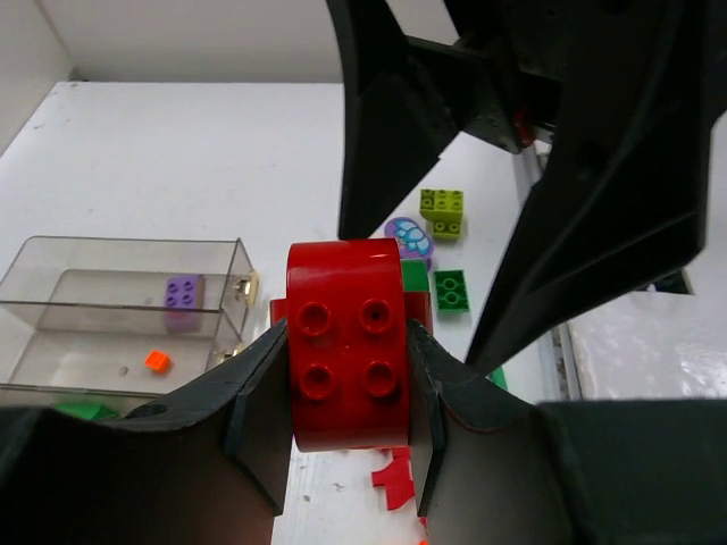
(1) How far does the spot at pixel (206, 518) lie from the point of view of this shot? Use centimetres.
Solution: Approximately 6.7 cm.
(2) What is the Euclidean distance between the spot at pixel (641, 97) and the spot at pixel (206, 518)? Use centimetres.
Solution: Approximately 10.8 cm.
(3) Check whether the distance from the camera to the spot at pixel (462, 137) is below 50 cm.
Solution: No.
